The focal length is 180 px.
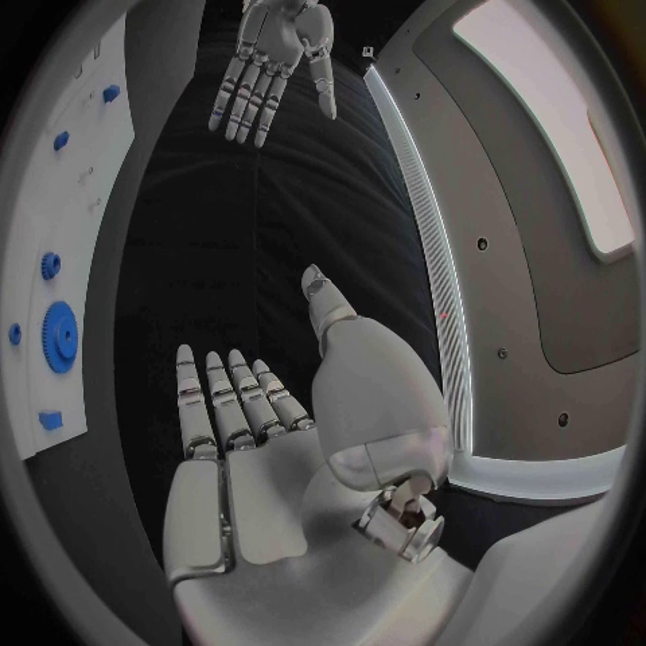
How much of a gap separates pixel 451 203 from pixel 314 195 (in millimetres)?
1127

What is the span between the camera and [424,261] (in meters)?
1.22

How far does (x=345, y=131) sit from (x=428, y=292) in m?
1.14

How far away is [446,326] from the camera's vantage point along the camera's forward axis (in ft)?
3.59

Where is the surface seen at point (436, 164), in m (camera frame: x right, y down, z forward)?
(1.021, -1.092, 1.128)

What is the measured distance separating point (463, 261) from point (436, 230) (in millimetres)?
282

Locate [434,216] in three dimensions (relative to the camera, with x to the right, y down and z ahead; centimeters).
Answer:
(91.4, -67.8, 115.8)

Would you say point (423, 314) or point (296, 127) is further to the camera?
point (423, 314)

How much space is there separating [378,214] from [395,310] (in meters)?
0.49

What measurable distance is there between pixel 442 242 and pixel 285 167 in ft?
3.79

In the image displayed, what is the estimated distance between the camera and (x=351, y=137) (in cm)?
105.9

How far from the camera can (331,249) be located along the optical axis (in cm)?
75.9

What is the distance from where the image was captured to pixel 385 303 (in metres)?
0.90

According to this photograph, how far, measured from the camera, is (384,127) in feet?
4.82

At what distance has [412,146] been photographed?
126.6 cm

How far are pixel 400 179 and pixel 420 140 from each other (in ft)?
1.49

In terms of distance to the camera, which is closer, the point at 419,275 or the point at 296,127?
the point at 296,127

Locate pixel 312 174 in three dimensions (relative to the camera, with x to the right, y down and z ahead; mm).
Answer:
(-25, -604, 799)

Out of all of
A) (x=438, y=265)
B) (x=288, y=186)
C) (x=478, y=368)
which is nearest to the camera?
(x=288, y=186)

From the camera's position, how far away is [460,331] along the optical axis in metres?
1.02

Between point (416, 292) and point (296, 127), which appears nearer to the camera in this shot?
point (296, 127)

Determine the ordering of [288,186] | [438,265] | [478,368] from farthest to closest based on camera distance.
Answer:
[438,265] → [478,368] → [288,186]

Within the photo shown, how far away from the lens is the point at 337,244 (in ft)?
2.55
